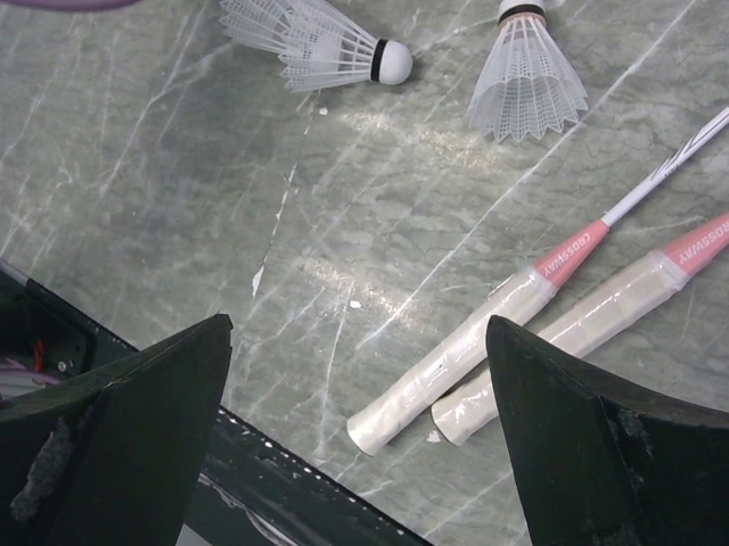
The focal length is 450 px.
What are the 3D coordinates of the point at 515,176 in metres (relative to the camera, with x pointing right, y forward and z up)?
(0.088, 0.277, 0.058)

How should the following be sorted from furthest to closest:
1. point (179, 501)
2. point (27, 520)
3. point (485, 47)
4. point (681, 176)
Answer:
point (485, 47) → point (681, 176) → point (179, 501) → point (27, 520)

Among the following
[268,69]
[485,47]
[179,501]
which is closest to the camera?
[179,501]

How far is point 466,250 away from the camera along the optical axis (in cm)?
29.1

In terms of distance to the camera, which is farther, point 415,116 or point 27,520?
point 415,116

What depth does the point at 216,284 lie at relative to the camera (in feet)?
1.22

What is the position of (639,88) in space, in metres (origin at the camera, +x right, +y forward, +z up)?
(0.150, 0.248, 0.103)

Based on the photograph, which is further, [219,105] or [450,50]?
[219,105]

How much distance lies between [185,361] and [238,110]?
29.0cm

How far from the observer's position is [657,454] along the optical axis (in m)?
0.06

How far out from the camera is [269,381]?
0.36 m

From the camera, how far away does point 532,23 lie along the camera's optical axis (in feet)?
0.80

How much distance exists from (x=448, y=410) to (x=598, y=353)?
0.10 metres

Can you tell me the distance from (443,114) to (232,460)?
1.048 feet

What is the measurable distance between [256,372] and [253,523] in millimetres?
126

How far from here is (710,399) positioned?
0.24 meters

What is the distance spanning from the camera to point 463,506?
0.988 ft

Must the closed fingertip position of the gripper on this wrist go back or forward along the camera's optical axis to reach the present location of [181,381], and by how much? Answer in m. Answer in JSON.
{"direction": "back", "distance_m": 0.037}

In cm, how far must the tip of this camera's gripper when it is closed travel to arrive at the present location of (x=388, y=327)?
16.8

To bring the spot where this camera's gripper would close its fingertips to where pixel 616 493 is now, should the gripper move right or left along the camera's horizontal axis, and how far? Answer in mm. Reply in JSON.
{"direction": "right", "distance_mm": 44}

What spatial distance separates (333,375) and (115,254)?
0.810 feet

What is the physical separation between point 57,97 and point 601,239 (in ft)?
1.65

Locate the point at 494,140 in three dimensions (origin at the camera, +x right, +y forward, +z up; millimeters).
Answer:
(77, 281, 82)

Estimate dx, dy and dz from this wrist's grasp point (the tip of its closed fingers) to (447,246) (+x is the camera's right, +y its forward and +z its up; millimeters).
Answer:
(54, 147, 35)

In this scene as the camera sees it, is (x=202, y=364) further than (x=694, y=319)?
No

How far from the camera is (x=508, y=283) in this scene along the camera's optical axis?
0.27 metres

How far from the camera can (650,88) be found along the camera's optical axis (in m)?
0.25
